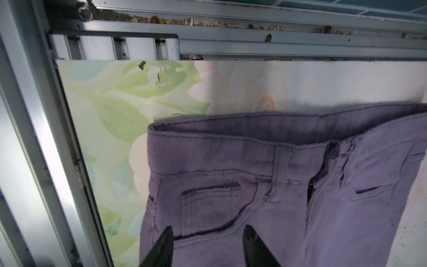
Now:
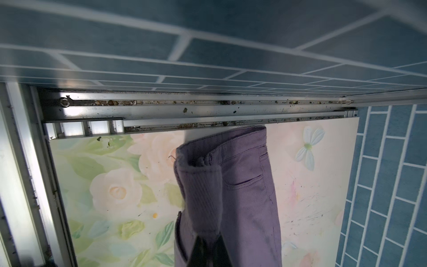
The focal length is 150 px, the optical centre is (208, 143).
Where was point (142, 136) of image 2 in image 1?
[215, 66]
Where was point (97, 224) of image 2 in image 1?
[142, 216]
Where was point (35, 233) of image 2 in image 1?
[51, 223]
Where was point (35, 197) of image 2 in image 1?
[47, 168]
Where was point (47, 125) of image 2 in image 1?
[55, 38]
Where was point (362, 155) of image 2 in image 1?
out of view
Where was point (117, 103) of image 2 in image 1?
[165, 22]
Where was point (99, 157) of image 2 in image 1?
[143, 102]
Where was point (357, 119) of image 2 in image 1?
out of view
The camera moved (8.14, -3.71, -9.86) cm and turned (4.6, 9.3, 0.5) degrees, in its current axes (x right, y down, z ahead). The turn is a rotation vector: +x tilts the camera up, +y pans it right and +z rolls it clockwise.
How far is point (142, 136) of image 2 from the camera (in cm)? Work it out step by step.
In image 1: (215, 66)
Lens distortion: small, but non-square pixels can throw off triangulation
Estimated depth: about 22.2 cm
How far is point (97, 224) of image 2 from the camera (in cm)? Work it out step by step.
In image 1: (142, 216)
Lens distortion: small, but non-square pixels can throw off triangulation
Estimated depth: about 21.7 cm
